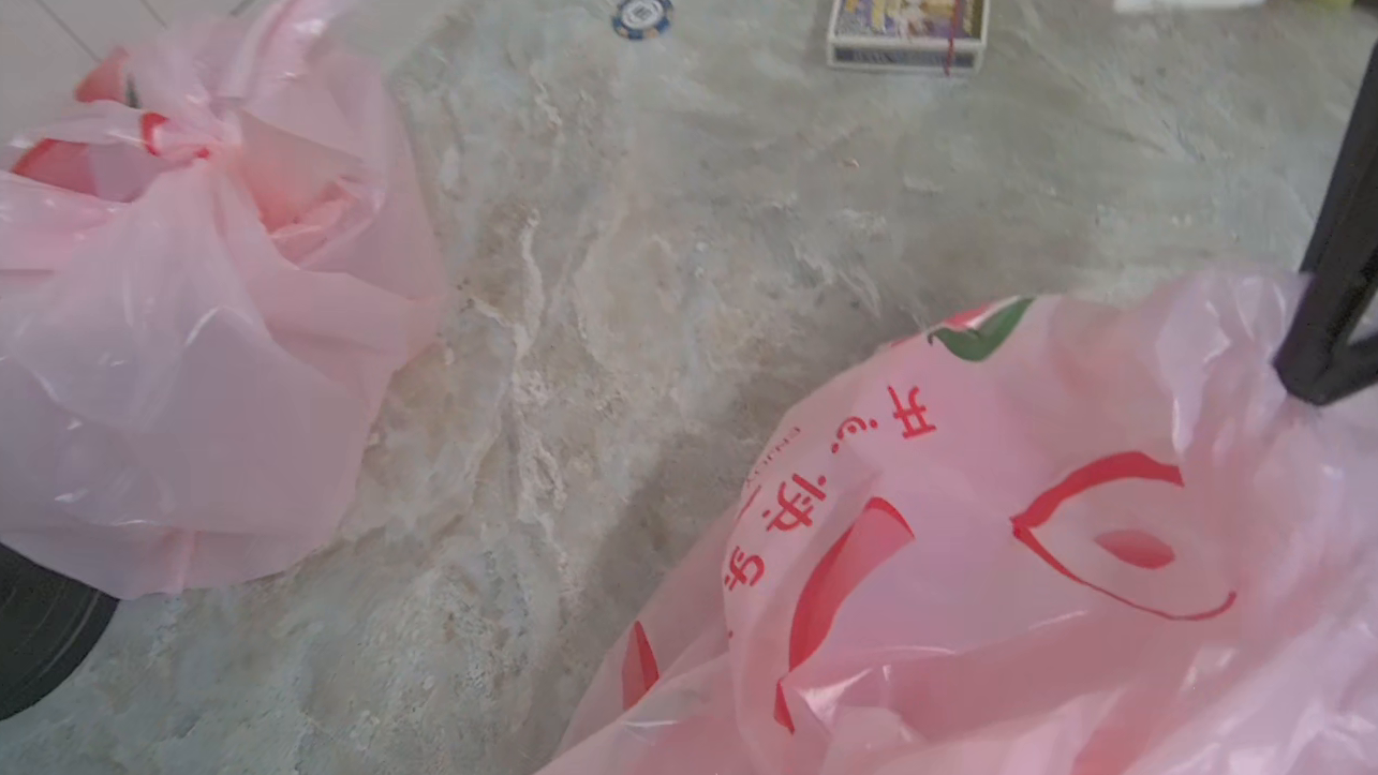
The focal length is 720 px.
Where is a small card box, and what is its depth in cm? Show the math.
Pixel: (910, 18)
Edge pixels: (833, 15), (987, 24)
Apparent span = sqrt((987 - 833)^2 + (24 - 15)^2) = 154 px
Real span: about 8.9 cm
Distance = focal length * real span / apparent span = 720 * 8.9 / 154 = 41.6 cm
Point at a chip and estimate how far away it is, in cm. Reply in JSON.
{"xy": [643, 14], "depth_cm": 46.1}
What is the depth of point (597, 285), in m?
0.373
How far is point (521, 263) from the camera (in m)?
0.385
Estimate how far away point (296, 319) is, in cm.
28.2
